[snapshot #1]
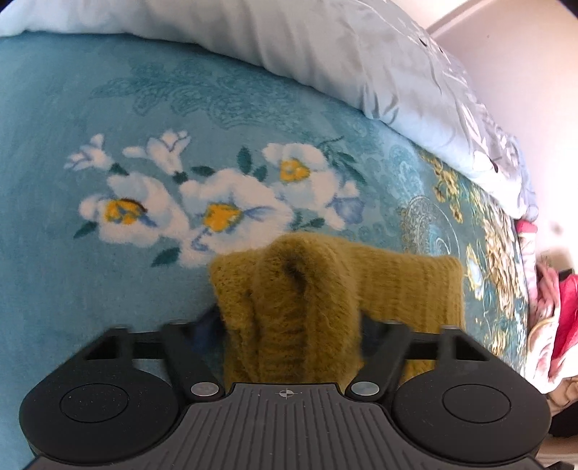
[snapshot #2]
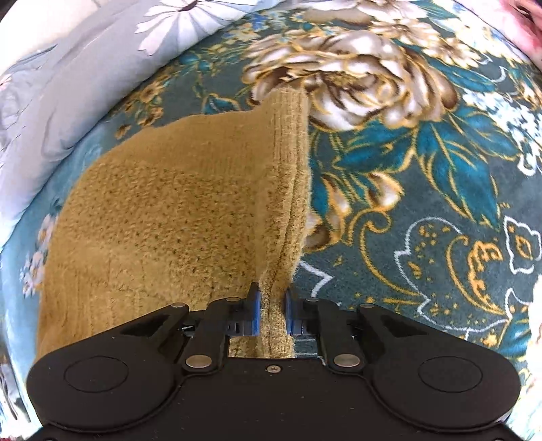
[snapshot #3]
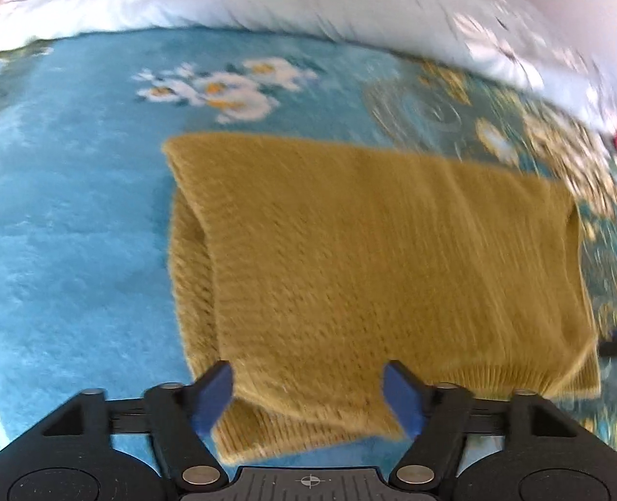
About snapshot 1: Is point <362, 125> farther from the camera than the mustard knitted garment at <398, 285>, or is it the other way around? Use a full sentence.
In terms of distance to the camera, between point <362, 125> and the mustard knitted garment at <398, 285> the larger belongs to point <362, 125>.
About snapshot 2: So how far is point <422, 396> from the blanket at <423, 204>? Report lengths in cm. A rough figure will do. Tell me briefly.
Straight-line distance, point <422, 396> to the blanket at <423, 204>: 16 centimeters.
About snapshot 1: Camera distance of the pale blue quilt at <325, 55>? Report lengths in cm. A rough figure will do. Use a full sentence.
The distance from the camera to the pale blue quilt at <325, 55> is 22 centimeters.
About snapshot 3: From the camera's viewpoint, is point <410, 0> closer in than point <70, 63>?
No.
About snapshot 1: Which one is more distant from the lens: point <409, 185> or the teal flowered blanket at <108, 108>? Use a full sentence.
Between the teal flowered blanket at <108, 108> and point <409, 185>, the one that lies farther from the camera is point <409, 185>.
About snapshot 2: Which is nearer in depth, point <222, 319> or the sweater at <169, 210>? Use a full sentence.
Comparing point <222, 319> and the sweater at <169, 210>, the smaller distance from the camera belongs to point <222, 319>.
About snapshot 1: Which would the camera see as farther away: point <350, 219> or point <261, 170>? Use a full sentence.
Of point <350, 219> and point <261, 170>, the one sitting further away is point <350, 219>.
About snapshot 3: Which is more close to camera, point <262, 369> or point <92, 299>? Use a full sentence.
Checking point <262, 369> against point <92, 299>, the one with less depth is point <262, 369>.
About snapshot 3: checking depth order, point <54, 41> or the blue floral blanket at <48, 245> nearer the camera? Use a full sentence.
In the depth comparison of point <54, 41> and the blue floral blanket at <48, 245>, the closer one is the blue floral blanket at <48, 245>.
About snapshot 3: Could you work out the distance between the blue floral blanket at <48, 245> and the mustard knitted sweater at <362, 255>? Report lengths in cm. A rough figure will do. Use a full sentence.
The straight-line distance between the blue floral blanket at <48, 245> and the mustard knitted sweater at <362, 255> is 26 centimeters.
